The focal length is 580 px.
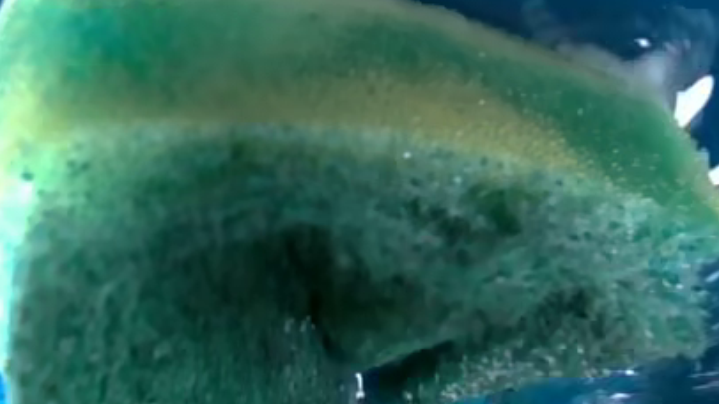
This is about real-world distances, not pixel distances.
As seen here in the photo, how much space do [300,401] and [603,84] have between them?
0.05 metres

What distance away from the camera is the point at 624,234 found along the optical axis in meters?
0.07

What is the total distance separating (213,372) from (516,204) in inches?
1.49

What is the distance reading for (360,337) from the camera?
7.1cm

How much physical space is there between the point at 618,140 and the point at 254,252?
0.04 m

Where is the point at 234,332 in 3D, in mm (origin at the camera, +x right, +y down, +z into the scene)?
(-14, 15, 63)

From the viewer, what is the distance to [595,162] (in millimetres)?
65

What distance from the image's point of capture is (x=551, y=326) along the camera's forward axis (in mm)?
74

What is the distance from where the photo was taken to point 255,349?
64mm

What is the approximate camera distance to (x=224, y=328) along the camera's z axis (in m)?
0.06

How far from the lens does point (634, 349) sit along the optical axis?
0.250 feet

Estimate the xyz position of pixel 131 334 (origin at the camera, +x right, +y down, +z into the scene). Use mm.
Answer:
(-24, 14, 59)

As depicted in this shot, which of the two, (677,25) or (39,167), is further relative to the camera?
(677,25)

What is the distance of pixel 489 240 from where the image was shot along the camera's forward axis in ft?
0.21

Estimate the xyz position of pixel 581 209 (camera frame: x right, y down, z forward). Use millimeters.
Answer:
(23, 1, 64)

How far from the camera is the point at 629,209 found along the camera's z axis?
0.07 meters

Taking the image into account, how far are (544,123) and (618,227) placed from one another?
0.56 inches

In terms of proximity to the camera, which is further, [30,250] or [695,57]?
[695,57]

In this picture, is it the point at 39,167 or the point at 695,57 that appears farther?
the point at 695,57

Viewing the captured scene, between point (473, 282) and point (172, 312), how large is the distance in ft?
0.11
